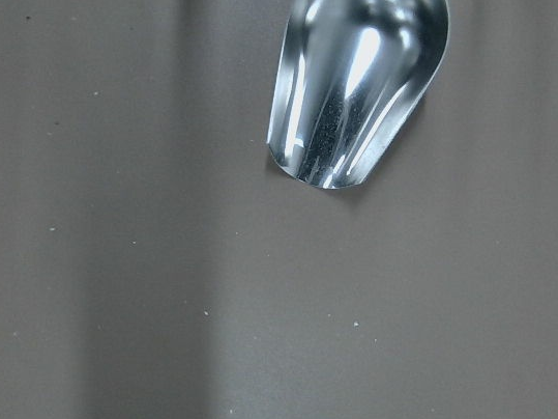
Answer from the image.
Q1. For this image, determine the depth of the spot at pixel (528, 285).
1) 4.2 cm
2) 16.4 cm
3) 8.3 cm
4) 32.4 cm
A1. 4)

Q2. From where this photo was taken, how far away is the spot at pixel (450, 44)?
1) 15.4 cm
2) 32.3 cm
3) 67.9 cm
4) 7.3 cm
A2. 2)

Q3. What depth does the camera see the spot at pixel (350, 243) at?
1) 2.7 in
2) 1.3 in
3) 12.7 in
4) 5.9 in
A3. 3)

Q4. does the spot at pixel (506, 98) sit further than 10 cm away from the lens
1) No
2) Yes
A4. 2)

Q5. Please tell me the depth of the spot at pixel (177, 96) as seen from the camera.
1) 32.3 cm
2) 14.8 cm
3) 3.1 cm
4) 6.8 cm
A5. 1)

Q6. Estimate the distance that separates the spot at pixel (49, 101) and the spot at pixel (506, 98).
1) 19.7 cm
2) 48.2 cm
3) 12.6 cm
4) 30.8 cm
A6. 4)

